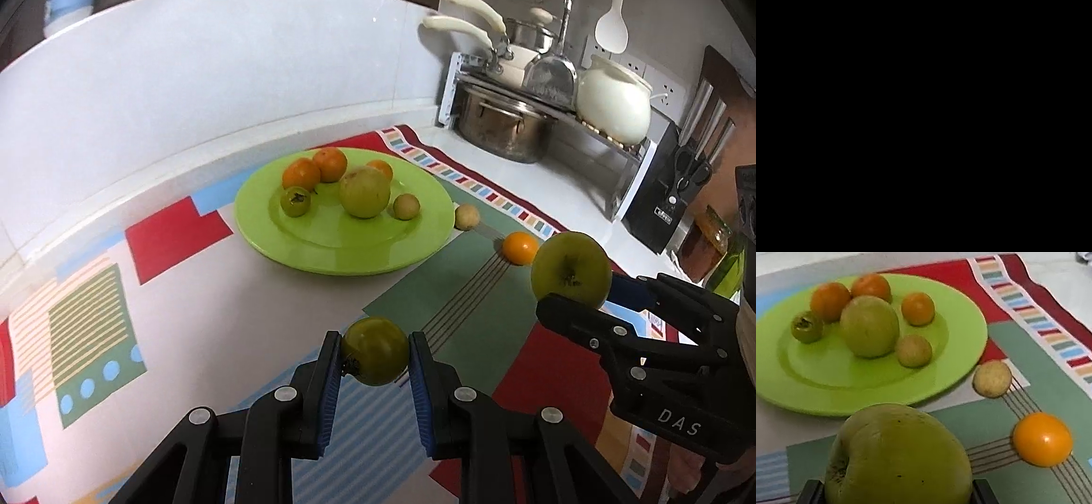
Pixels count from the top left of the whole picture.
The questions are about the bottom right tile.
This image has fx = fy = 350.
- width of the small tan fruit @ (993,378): 0.03 meters
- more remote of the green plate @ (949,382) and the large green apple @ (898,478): The green plate
